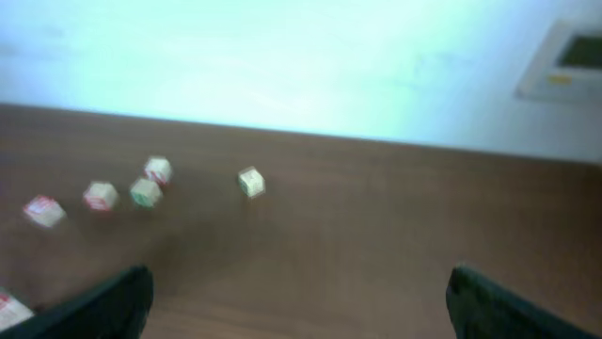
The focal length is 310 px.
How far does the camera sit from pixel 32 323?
0.195 feet

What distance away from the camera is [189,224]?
1.573ft

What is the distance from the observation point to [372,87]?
582mm

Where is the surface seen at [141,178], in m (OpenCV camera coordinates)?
(-0.283, 0.018, 0.549)

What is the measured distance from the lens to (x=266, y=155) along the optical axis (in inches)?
24.00

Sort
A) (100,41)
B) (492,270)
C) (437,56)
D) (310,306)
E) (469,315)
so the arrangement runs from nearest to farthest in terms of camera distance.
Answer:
1. (469,315)
2. (310,306)
3. (492,270)
4. (437,56)
5. (100,41)

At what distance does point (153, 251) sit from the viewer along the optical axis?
1.449 feet

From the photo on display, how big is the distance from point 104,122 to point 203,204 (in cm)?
35.4

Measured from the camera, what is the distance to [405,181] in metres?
0.573

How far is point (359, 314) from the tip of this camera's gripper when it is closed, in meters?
0.340

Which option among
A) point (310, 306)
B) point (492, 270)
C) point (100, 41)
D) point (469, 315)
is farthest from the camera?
point (100, 41)

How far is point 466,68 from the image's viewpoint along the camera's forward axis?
536 mm

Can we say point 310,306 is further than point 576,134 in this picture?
No

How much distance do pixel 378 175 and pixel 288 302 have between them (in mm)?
296

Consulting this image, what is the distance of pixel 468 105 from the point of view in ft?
1.916

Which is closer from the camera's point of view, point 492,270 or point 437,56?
point 492,270

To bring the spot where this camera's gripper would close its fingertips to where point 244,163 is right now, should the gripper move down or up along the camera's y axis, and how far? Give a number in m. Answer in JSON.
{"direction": "up", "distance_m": 0.045}

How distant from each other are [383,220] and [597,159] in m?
0.512

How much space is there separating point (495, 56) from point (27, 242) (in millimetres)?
796

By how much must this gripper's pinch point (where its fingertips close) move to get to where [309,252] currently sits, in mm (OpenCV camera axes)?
(17, 90, 356)

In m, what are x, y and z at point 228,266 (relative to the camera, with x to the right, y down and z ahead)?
(-0.099, 0.138, 0.429)

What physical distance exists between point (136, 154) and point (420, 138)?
58.1cm

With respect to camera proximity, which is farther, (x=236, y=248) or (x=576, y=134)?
(x=576, y=134)

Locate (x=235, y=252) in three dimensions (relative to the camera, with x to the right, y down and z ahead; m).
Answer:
(-0.092, 0.123, 0.446)

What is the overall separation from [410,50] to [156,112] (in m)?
0.543

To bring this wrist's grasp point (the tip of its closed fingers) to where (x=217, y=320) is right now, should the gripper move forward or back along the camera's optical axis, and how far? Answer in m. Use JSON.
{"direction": "forward", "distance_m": 0.280}

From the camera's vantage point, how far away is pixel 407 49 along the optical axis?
0.527 meters
